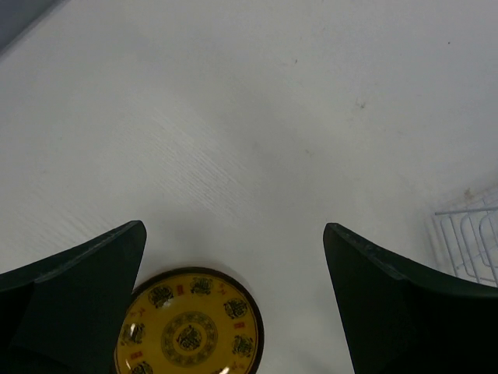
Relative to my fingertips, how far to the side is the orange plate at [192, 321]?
4.7 centimetres left

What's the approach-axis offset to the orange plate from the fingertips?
~0.9 centimetres

